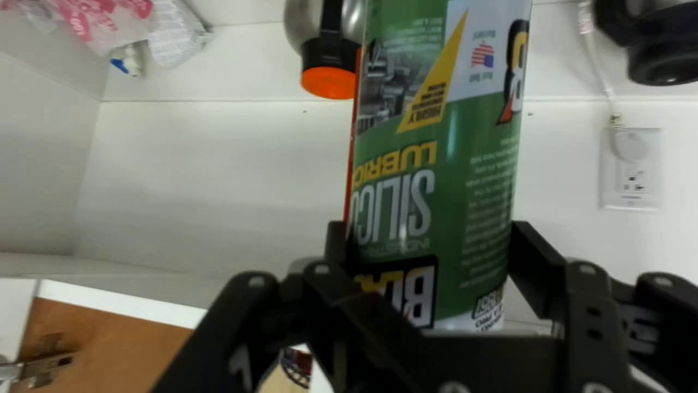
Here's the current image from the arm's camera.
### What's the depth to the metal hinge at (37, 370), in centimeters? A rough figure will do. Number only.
43

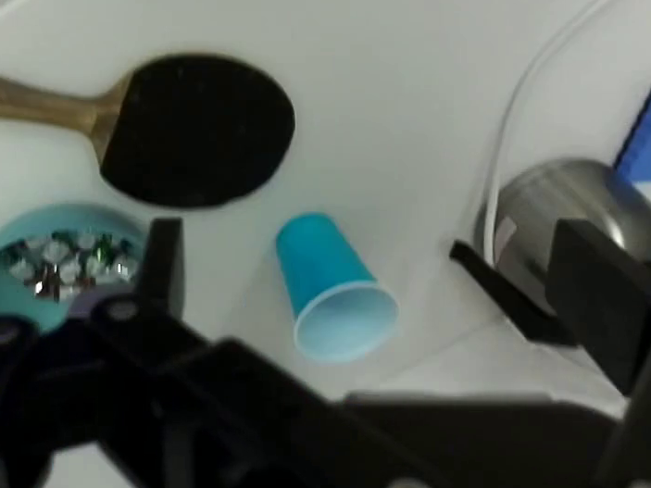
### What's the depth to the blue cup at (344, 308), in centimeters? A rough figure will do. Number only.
56

